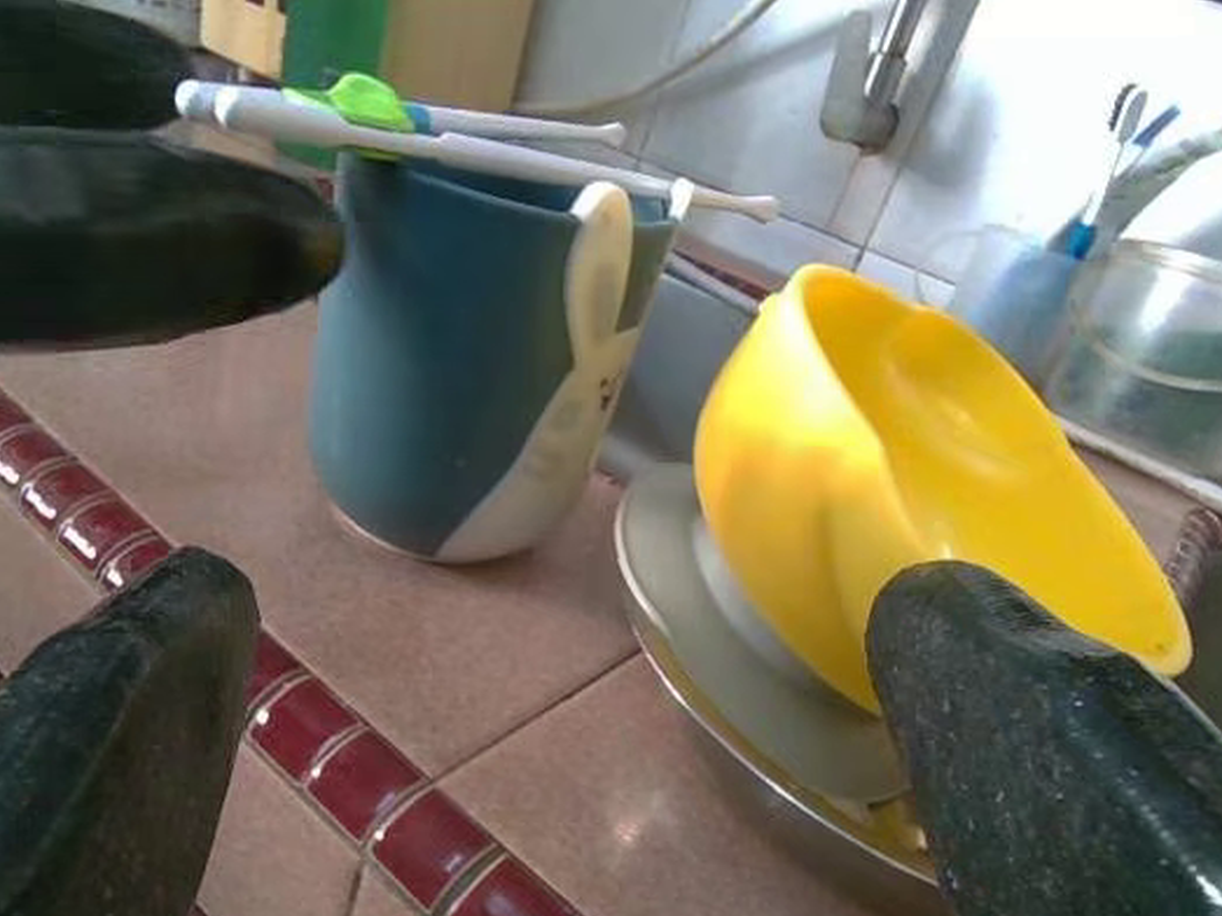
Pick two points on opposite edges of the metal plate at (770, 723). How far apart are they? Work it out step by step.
Actual size ≈ 2.4 cm
Edge pixels: (712, 763), (813, 695)
Size in the image = √((813 − 712)² + (763 − 695)²) = 122 px
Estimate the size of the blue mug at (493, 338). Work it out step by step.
Actual size ≈ 8.9 cm
Edge pixels: (468, 562), (511, 181)
Size in the image = √((511 − 468)² + (562 − 181)²) = 383 px
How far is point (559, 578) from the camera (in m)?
0.253
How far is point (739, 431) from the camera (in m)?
0.180
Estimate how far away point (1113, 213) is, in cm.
48.3
